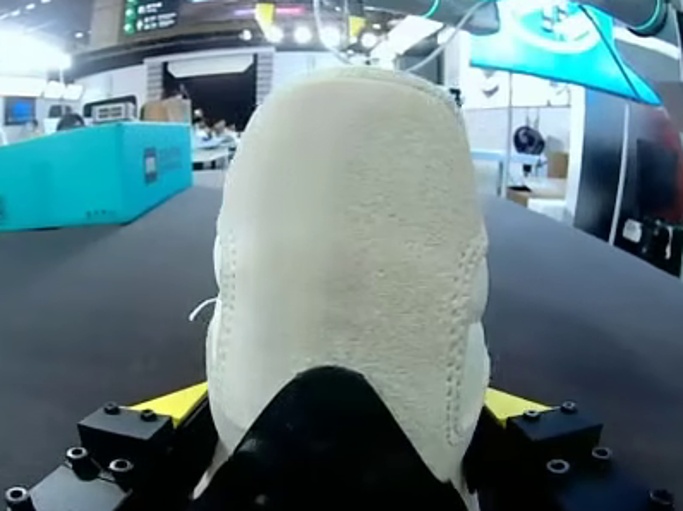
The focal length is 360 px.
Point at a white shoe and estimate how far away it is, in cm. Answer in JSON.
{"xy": [350, 234], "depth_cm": 7.1}
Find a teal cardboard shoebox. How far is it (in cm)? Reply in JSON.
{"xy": [102, 174], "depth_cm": 40.5}
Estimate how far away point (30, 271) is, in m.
0.266
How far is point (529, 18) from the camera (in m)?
1.165
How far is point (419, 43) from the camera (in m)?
5.047
